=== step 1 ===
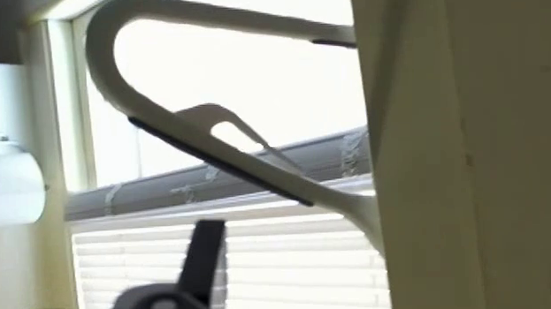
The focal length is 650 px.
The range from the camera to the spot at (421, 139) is 0.25 m.
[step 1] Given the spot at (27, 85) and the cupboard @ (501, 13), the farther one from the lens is the spot at (27, 85).
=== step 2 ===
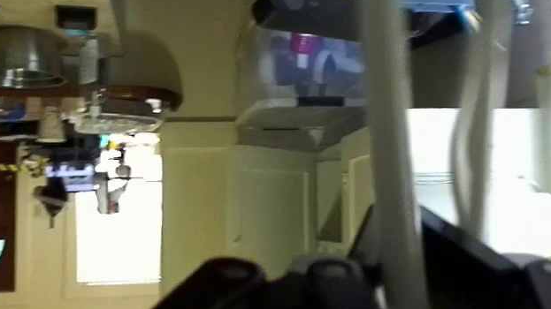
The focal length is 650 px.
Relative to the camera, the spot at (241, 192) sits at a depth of 2.06 m.
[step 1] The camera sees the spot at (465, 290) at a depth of 0.24 m.
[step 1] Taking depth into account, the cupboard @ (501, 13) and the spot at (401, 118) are 0.05 m apart.
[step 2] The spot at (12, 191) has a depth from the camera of 4.66 m.
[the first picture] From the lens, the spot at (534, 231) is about 0.22 m away.
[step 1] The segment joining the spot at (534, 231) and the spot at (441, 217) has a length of 0.04 m.
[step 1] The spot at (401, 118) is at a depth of 0.26 m.
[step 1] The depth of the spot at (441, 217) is 0.25 m.
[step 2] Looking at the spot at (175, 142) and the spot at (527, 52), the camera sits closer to the spot at (527, 52).
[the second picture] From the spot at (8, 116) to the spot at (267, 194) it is 0.91 m.
